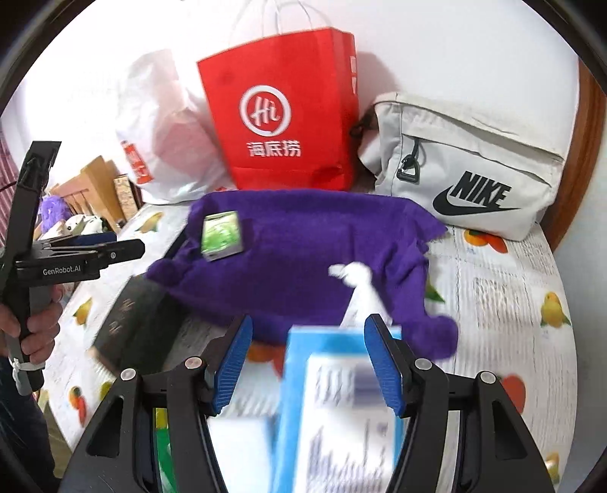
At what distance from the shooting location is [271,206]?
357mm

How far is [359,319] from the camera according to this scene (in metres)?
0.198

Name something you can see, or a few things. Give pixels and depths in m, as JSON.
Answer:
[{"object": "grey Nike bag", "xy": [462, 171], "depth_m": 0.245}, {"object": "twisted white tissue", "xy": [360, 288], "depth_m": 0.224}, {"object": "dark green booklet", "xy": [129, 330], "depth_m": 0.182}, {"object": "red paper bag", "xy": [280, 118], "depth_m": 0.296}, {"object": "purple towel", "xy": [303, 250], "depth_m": 0.307}, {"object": "white plastic bag", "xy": [163, 133], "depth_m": 0.305}]

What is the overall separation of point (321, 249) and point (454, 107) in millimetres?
278

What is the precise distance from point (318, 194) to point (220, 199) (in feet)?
0.548

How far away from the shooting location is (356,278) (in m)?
0.235

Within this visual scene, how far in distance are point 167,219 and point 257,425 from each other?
1.382 feet

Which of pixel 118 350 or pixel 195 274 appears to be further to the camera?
pixel 195 274

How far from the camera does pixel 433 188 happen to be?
0.910ft

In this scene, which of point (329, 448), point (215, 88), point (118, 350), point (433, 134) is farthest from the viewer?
point (215, 88)

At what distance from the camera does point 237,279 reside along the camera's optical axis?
28.6cm

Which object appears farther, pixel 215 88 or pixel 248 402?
pixel 215 88

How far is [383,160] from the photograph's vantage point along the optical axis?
31.3cm

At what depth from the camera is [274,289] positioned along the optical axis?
0.270 m

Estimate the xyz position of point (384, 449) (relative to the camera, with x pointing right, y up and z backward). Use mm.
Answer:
(50, -125, -109)

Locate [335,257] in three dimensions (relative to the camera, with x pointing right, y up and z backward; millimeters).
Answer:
(34, 1, -291)

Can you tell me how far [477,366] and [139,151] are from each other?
585 mm

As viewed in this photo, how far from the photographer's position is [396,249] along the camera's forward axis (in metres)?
0.280
